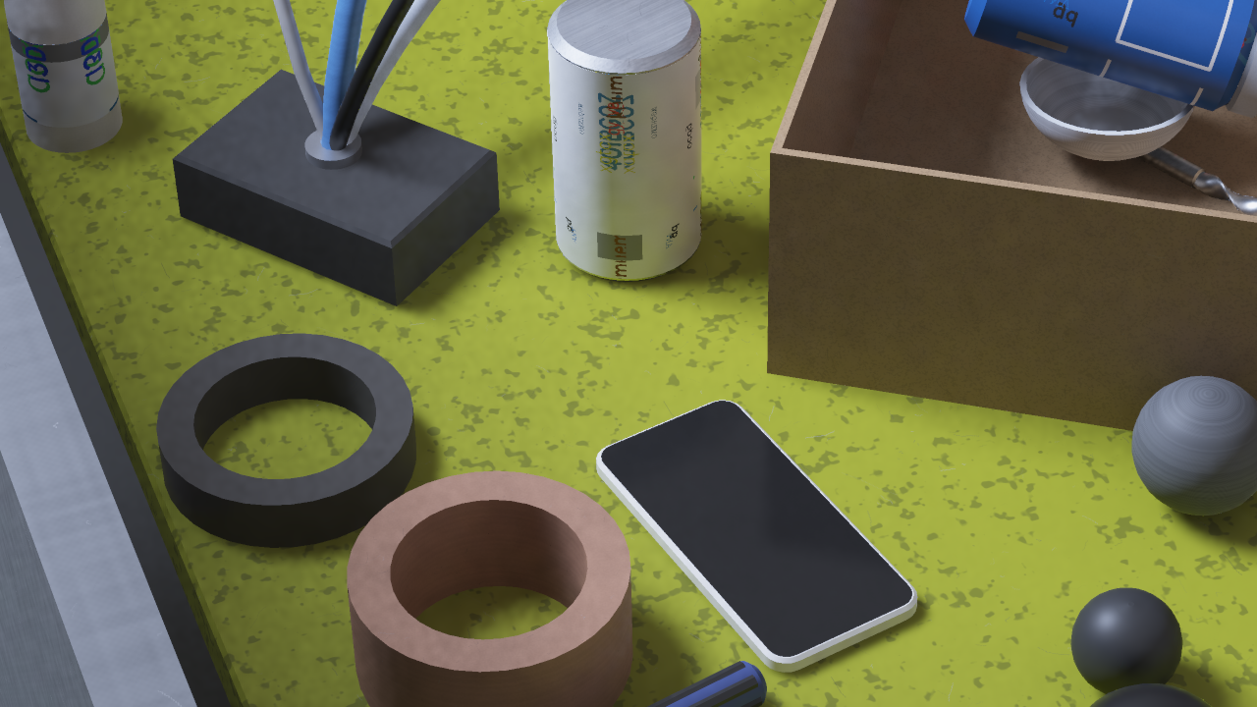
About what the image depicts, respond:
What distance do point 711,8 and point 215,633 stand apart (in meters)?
0.473

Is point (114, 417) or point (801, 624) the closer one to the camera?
point (801, 624)

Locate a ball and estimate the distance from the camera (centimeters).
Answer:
[1198,445], 128.2 centimeters

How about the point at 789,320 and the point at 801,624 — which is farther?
the point at 789,320

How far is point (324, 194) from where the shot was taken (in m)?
1.431

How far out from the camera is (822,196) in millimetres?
1320

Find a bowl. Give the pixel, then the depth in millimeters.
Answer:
[1098,112], 1501 millimeters

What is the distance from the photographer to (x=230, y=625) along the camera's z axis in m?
1.282

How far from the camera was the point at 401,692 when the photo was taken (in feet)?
3.998

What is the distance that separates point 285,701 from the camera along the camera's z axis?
4.103 feet

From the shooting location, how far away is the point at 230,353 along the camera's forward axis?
1.370m

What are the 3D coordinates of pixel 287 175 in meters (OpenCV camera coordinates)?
(-0.153, -0.080, 1.442)

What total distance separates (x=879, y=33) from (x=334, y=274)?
0.965ft

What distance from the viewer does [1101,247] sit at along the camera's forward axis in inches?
51.20

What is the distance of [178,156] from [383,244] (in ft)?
0.379

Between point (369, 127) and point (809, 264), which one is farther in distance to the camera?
point (369, 127)

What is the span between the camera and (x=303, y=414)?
1376mm

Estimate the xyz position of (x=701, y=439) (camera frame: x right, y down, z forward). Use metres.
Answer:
(0.031, 0.036, 1.348)

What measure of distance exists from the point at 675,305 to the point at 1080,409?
0.619 ft
